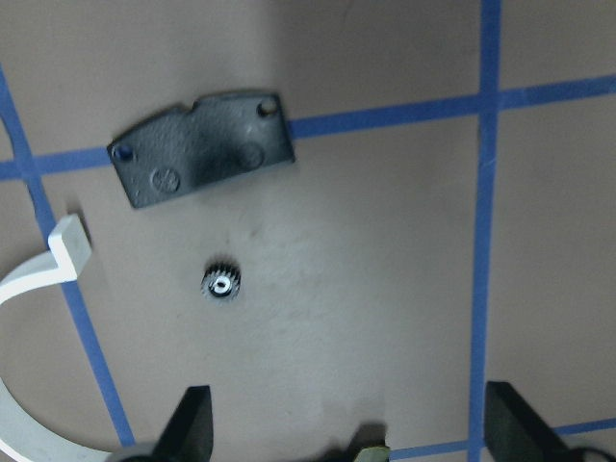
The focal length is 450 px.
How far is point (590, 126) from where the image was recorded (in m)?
0.240

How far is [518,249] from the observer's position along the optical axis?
266 millimetres

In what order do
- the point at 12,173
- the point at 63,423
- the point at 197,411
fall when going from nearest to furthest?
the point at 197,411, the point at 12,173, the point at 63,423

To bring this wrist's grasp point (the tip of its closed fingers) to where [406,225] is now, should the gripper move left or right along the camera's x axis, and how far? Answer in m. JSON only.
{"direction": "right", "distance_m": 0.043}

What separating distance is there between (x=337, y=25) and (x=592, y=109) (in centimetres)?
14.3

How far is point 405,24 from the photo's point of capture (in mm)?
215

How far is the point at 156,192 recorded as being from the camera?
22.9 centimetres

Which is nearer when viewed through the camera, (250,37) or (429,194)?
(250,37)

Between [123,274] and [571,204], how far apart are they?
0.261 metres

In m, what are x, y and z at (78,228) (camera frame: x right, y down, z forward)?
(-0.124, -0.002, 0.239)

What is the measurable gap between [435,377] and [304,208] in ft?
0.491

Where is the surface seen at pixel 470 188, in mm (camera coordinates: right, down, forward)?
(89, -25, 249)

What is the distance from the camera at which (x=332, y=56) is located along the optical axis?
0.718ft

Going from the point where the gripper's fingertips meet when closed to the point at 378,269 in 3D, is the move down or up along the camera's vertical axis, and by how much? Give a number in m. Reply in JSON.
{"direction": "up", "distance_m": 0.036}

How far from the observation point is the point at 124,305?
265 millimetres

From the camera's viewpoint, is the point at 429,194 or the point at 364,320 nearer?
the point at 429,194

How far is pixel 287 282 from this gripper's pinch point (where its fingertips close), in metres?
0.112

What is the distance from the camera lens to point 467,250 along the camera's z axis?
0.867 ft

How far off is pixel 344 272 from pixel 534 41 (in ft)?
0.513

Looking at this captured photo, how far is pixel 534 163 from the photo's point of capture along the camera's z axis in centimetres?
24.6

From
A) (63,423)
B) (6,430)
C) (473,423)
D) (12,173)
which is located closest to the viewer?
(12,173)

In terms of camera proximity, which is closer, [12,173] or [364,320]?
[12,173]

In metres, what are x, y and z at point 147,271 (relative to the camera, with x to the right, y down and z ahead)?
(-0.094, 0.023, 0.257)

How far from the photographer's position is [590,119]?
0.238 m

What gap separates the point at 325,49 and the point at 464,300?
0.169 m

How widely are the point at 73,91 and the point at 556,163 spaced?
25.6 cm

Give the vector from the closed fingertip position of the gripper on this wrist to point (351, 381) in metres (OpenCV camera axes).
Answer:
(0.015, 0.041, 0.136)
